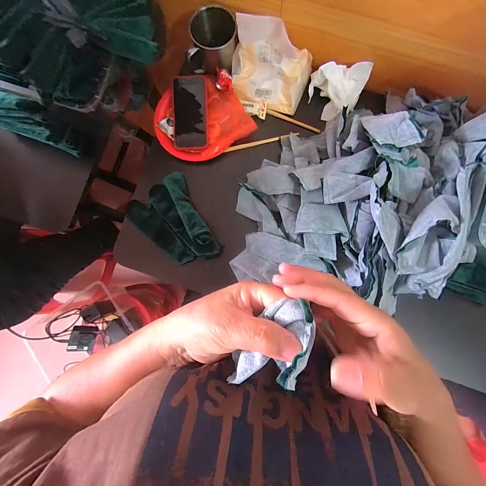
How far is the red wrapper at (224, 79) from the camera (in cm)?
43.6
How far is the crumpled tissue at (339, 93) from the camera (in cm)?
44.4
